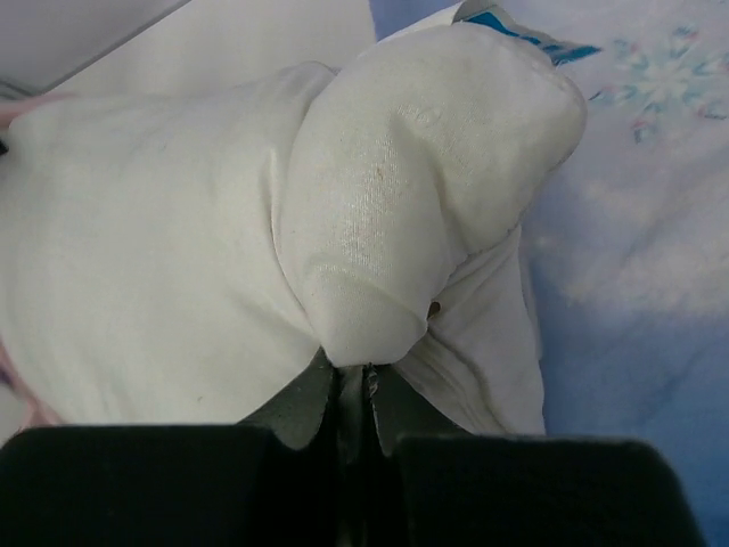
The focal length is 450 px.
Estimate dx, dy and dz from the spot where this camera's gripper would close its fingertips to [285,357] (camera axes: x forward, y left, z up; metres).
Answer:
(0.010, 0.024, -0.008)

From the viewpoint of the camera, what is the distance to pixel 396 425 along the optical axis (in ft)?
0.246

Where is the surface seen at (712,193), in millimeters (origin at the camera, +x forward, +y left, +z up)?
(194, -153, 37)

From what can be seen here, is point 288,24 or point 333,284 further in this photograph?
point 288,24

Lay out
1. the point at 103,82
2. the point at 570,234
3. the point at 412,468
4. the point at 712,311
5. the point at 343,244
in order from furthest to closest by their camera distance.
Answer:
the point at 103,82 → the point at 570,234 → the point at 712,311 → the point at 343,244 → the point at 412,468

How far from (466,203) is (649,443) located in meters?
0.158

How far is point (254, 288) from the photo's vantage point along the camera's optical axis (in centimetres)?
16.6

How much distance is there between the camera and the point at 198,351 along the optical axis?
0.186 meters

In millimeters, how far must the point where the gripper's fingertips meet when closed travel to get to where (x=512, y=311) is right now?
63

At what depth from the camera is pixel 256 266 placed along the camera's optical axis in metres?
0.162

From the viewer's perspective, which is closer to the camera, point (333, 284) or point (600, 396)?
point (333, 284)

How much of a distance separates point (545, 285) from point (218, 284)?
161mm

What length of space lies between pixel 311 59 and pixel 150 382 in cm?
38.9

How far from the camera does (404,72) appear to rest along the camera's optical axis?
0.117 metres

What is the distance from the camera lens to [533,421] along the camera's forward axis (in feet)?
0.582

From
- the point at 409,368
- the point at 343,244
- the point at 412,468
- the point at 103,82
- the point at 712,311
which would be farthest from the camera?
the point at 103,82

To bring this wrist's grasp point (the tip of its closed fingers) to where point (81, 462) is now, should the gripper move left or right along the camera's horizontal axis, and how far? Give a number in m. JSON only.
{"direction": "left", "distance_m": 0.017}

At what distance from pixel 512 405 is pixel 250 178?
128 millimetres

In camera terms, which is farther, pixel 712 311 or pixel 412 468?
pixel 712 311

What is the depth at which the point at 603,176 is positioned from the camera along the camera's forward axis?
0.730ft

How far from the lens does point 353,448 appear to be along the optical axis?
100 millimetres

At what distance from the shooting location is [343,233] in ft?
0.373

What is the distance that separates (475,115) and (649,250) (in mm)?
139

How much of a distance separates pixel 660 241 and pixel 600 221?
0.027m

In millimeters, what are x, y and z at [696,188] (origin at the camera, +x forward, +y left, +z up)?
(198, -149, 40)

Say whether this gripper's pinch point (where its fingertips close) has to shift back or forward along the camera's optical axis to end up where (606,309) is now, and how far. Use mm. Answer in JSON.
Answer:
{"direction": "forward", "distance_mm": 61}

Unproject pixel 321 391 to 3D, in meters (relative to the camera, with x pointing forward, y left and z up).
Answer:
(0.093, 0.009, -0.024)
